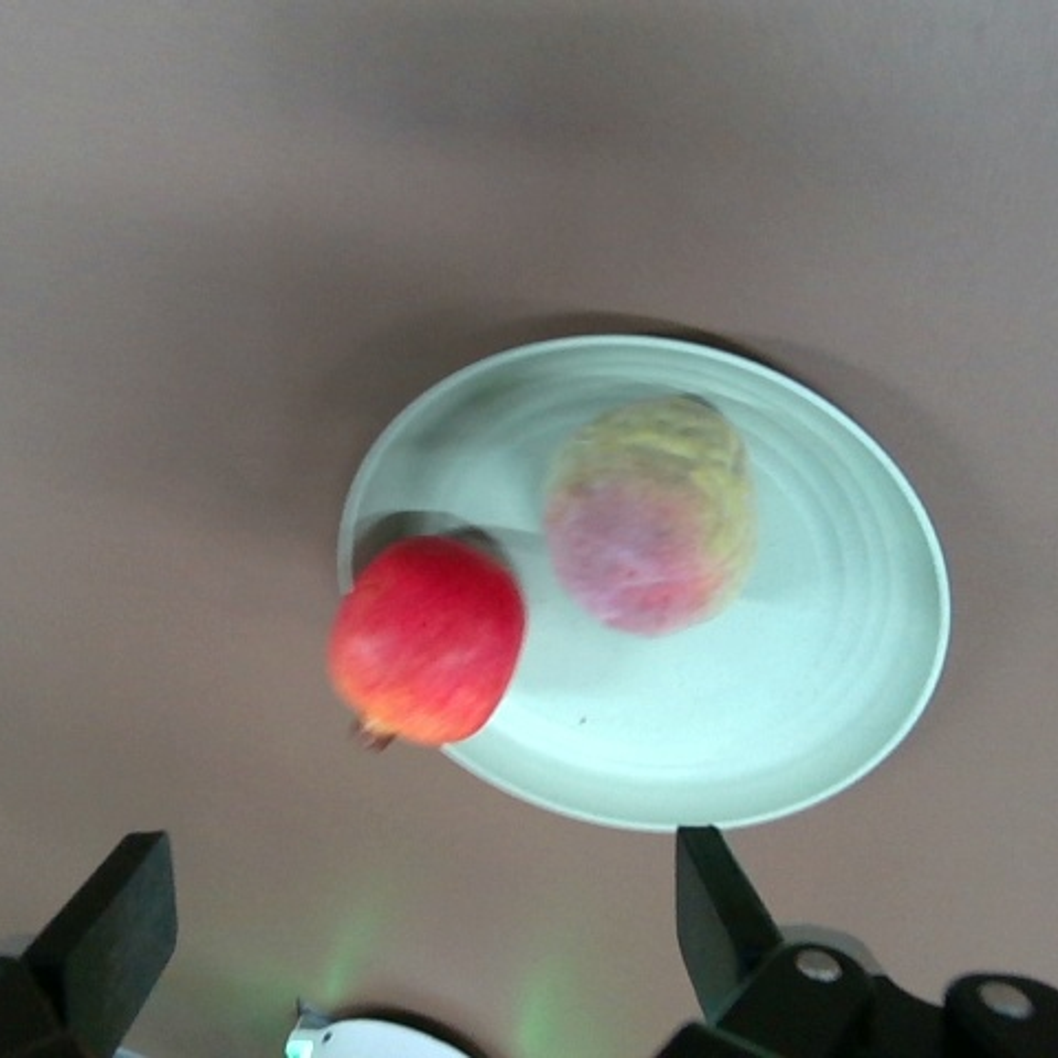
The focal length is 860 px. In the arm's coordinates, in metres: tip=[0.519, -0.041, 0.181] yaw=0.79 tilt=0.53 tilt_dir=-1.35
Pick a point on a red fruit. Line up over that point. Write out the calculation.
Red fruit: pixel (428, 627)
Going straight down, the gripper lands at: (565, 513)
Error right in the image ≈ -0.045 m
Error up in the image ≈ -0.049 m
Image right, in the arm's axes = (cos(yaw), sin(yaw)) = (cos(0.79), sin(0.79)) = (0.704, 0.710)
Image up, in the arm's axes = (-sin(yaw), cos(yaw)) = (-0.710, 0.704)
Move = error right · image right + error up · image up = -0.045 · (0.704, 0.710) + (-0.049) · (-0.710, 0.704) = (0.003, -0.066) m
Goal = tip + move = (0.519, -0.041) + (0.003, -0.066) = (0.522, -0.107) m
Length of the move = √(0.003² + (-0.066)²) = 0.066 m
Already lined up (within 0.02 m)? 0.066 ≥ 0.02, so no
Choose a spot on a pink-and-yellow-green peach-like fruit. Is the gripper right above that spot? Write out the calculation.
Pink-and-yellow-green peach-like fruit: pixel (649, 501)
Going straight down, the gripper lands at: (565, 513)
Error right in the image ≈ 0.026 m
Error up in the image ≈ 0.010 m
Image right, in the arm's axes = (cos(yaw), sin(yaw)) = (cos(0.79), sin(0.79)) = (0.704, 0.710)
Image up, in the arm's axes = (-sin(yaw), cos(yaw)) = (-0.710, 0.704)
Move = error right · image right + error up · image up = 0.026 · (0.704, 0.710) + 0.010 · (-0.710, 0.704) = (0.011, 0.025) m
Goal = tip + move = (0.519, -0.041) + (0.011, 0.025) = (0.530, -0.016) m
Length of the move = √(0.011² + 0.025²) = 0.027 m
Lined up (within 0.02 m)? 0.027 ≥ 0.02, so no
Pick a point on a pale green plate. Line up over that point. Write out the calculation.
Pale green plate: pixel (732, 721)
Going straight down, the gripper lands at: (565, 513)
Error right in the image ≈ 0.067 m
Error up in the image ≈ -0.118 m
Image right, in the arm's axes = (cos(yaw), sin(yaw)) = (cos(0.79), sin(0.79)) = (0.704, 0.710)
Image up, in the arm's axes = (-sin(yaw), cos(yaw)) = (-0.710, 0.704)
Move = error right · image right + error up · image up = 0.067 · (0.704, 0.710) + (-0.118) · (-0.710, 0.704) = (0.131, -0.036) m
Goal = tip + move = (0.519, -0.041) + (0.131, -0.036) = (0.650, -0.077) m
Length of the move = √(0.131² + (-0.036)²) = 0.136 m
Already lined up (within 0.02 m)? 0.136 ≥ 0.02, so no
